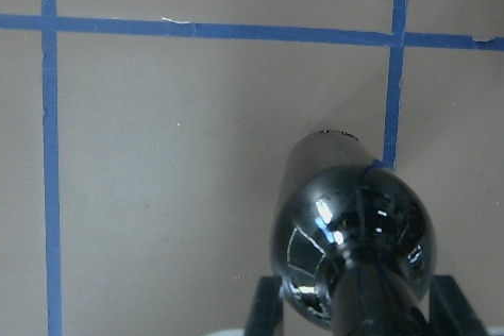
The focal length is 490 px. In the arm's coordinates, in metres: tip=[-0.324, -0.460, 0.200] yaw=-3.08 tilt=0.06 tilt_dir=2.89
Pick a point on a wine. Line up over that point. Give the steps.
Wine: pixel (353, 232)
Where the gripper would land: (318, 171)
Gap right in the picture ≈ 0.004 m
Gap up in the picture ≈ 0.014 m (measured in the arm's xy plane; from this camera angle, the point appears below the landing spot)
Picture right, in the arm's axes = (cos(yaw), sin(yaw)) = (cos(-3.08), sin(-3.08)) = (-0.998, -0.062)
Picture up, in the arm's axes = (-sin(yaw), cos(yaw)) = (0.062, -0.998)
Move = gap right · picture right + gap up · picture up = 0.004 · (-0.998, -0.062) + 0.014 · (0.062, -0.998) = (-0.003, -0.014) m
Target = tip + move = (-0.324, -0.460) + (-0.003, -0.014) = (-0.327, -0.474) m
Length of the move = √((-0.003)² + (-0.014)²) = 0.014 m
Already lined up (within 0.02 m)? 0.014 < 0.02, so yes
